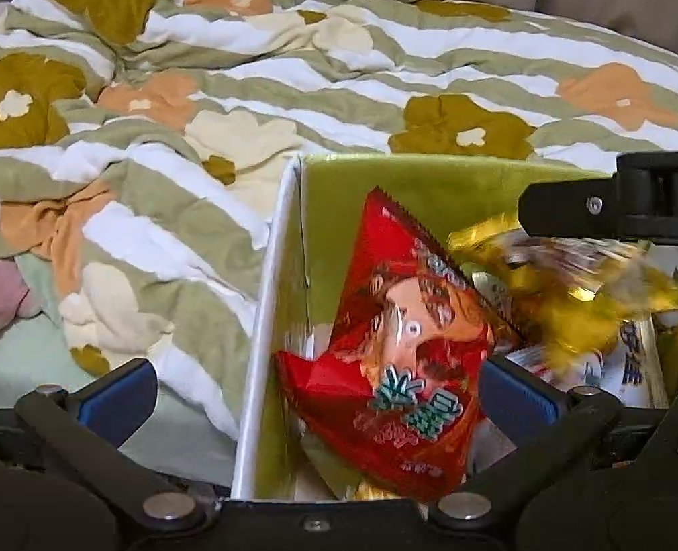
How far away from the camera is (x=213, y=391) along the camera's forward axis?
1.640ft

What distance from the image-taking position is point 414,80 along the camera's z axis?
85.4 centimetres

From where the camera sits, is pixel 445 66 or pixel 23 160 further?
pixel 445 66

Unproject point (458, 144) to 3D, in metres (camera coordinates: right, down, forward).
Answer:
(0.188, -0.202, 0.747)

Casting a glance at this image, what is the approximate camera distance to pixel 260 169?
68.4 cm

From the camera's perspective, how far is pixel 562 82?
0.870 metres

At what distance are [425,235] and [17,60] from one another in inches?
34.22

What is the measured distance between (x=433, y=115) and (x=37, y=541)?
2.692ft

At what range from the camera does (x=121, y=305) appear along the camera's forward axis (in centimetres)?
52.0

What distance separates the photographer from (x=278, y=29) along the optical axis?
0.854m

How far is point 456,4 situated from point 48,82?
932mm

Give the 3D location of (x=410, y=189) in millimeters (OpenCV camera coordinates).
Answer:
(40, -48, 275)

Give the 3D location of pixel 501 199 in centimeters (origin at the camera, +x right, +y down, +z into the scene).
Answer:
(9.6, -4.4, 28.3)

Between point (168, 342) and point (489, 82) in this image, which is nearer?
point (168, 342)

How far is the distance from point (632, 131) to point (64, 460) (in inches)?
38.31

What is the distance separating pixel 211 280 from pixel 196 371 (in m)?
0.101

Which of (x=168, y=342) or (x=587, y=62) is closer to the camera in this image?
(x=168, y=342)

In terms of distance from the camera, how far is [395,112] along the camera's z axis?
0.790 meters

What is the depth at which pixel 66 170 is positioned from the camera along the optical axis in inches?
23.48

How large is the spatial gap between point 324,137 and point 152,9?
0.457m

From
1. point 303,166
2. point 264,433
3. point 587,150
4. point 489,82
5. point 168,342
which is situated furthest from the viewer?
point 489,82

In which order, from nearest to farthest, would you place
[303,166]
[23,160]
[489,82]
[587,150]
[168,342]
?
[303,166] → [168,342] → [23,160] → [587,150] → [489,82]

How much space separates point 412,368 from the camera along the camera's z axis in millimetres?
190
